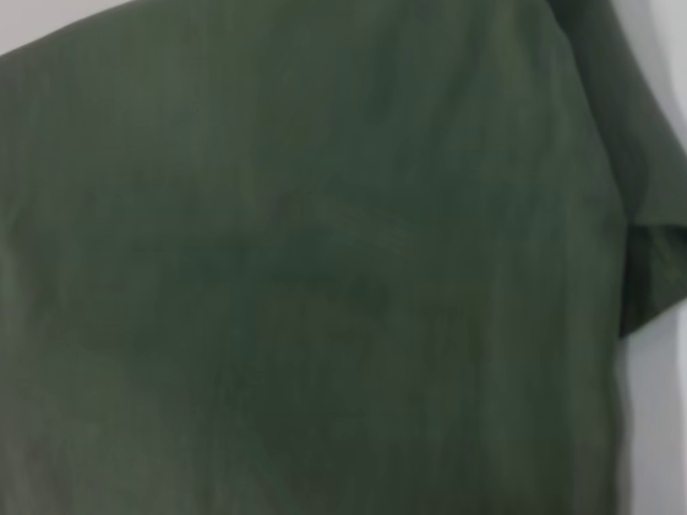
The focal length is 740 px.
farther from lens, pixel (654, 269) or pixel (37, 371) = pixel (37, 371)
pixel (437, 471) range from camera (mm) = 217
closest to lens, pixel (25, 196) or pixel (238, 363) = pixel (238, 363)
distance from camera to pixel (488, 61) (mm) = 245
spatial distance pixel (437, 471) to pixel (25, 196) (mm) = 241
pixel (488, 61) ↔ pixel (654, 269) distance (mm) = 88
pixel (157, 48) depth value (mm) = 331
